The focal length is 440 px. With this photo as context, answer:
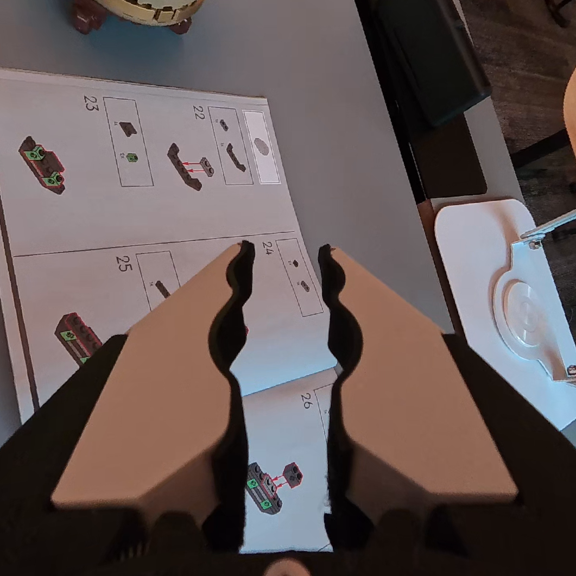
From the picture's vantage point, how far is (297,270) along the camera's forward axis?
0.953ft

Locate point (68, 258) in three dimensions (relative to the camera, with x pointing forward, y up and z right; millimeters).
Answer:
(221, 15, -110)

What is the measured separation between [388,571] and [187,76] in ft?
0.975

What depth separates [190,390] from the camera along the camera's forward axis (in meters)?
0.081

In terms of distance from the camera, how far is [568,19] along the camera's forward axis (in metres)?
2.635

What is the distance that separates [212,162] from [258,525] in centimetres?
21.6

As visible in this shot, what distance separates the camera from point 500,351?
38.7 centimetres

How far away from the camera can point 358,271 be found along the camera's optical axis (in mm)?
117

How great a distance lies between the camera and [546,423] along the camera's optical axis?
74 mm

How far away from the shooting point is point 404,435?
7.2 centimetres

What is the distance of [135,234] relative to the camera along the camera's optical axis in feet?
0.792

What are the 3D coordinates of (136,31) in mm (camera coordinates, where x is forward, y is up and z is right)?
(270, 159, -94)

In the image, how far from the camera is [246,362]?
25.6 centimetres

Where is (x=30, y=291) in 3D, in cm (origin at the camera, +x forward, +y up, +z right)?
(20.9, -0.2, -12.2)

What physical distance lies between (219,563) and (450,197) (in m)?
0.405
